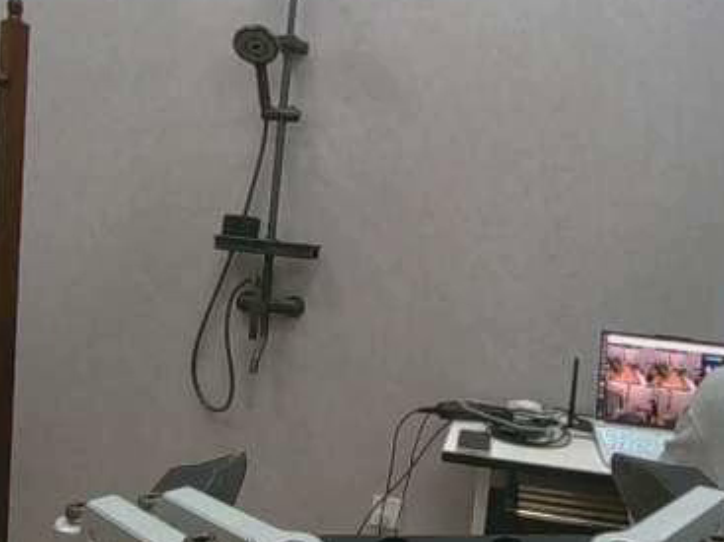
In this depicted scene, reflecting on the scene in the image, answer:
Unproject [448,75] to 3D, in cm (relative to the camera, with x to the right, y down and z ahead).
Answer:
(23.6, -52.9, 209.7)

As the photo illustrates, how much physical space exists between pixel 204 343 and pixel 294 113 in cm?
71.5

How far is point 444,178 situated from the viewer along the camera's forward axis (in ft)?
6.923

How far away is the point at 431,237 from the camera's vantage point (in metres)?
2.125

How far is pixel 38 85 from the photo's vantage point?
2311mm

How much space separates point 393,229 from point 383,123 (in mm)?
294

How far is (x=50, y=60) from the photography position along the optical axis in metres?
2.328

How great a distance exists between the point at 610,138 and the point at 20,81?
1403 mm

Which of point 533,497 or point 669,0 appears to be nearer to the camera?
point 533,497

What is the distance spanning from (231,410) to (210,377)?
0.117 metres

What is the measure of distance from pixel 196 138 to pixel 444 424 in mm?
1076

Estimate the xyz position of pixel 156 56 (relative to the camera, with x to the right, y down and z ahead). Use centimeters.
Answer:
(-58.9, -62.0, 226.1)

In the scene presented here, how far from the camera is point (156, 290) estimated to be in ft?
7.514

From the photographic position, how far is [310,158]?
218.4cm

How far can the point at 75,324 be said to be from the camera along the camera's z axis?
2.346 meters

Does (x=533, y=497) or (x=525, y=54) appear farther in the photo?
(x=525, y=54)

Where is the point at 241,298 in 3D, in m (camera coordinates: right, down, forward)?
(-0.336, 0.078, 2.185)

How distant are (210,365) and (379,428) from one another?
52.8 centimetres

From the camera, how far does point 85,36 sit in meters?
2.302

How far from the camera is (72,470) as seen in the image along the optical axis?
7.773 ft
